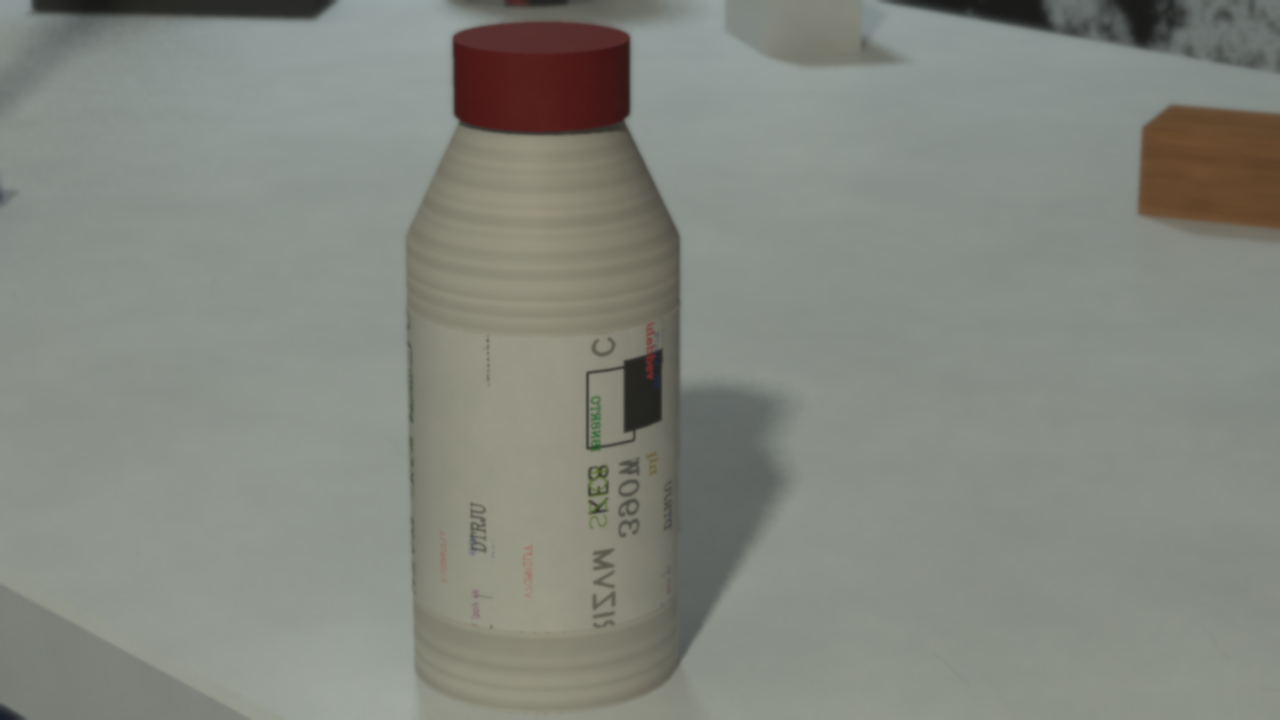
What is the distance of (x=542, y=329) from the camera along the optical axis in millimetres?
481

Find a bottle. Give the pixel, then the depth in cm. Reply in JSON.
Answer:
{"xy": [543, 384], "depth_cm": 48.3}

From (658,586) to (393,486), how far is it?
0.122 metres

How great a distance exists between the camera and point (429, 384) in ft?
1.618

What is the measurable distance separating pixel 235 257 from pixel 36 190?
0.104m

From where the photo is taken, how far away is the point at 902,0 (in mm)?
1591

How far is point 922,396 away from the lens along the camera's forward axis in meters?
0.674

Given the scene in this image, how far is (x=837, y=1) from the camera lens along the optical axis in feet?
3.515

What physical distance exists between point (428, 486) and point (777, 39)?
59.3cm

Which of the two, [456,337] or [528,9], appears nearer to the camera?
[456,337]

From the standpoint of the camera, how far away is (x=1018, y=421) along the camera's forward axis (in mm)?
657

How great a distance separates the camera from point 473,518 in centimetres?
49.3

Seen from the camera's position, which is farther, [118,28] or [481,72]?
[118,28]

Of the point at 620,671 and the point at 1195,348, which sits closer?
the point at 620,671

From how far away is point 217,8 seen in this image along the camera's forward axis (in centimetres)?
114.6

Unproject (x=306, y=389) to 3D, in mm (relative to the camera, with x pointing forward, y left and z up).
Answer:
(678, 77, -7)

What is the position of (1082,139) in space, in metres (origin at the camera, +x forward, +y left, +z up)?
(0.938, -0.142, 0.071)

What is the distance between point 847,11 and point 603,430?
60.7 cm
